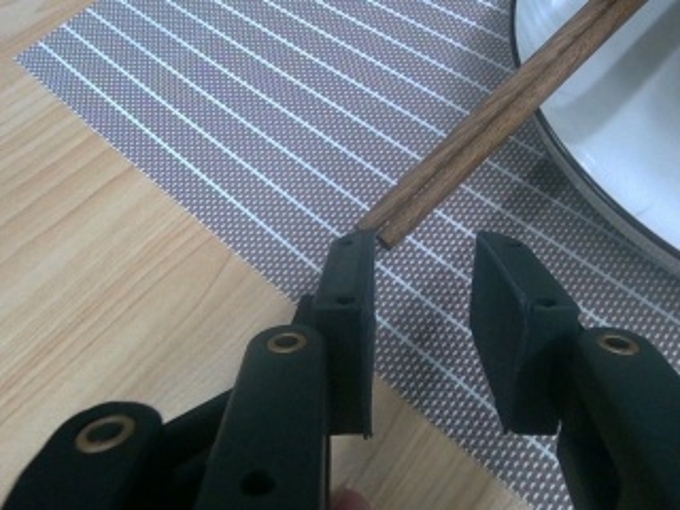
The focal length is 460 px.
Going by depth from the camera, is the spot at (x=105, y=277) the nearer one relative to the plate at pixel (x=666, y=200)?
No.

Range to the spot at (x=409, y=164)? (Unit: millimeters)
I'd say 153mm.

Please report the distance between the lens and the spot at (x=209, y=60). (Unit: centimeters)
Depth: 19.0cm.

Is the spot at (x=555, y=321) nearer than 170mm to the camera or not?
Yes.

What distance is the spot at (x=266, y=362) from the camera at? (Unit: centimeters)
Looks like 6.8cm.

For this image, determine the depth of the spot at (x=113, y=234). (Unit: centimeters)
Close to 16.1cm.

